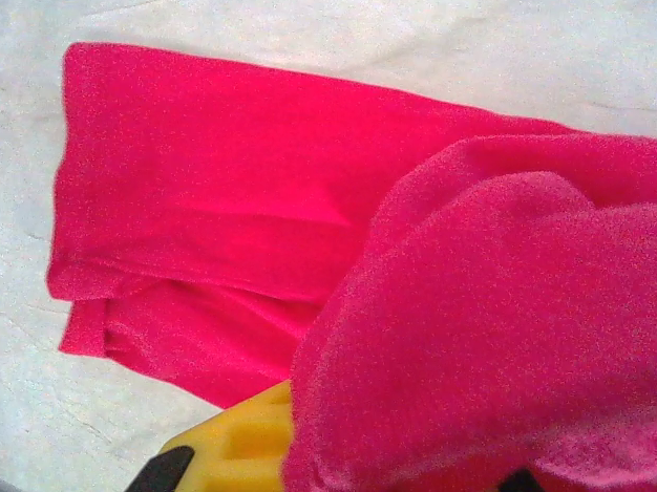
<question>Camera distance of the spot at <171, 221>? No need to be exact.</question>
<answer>25 cm</answer>
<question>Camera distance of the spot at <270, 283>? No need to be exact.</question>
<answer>24 cm</answer>
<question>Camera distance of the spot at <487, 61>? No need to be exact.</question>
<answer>21 cm</answer>
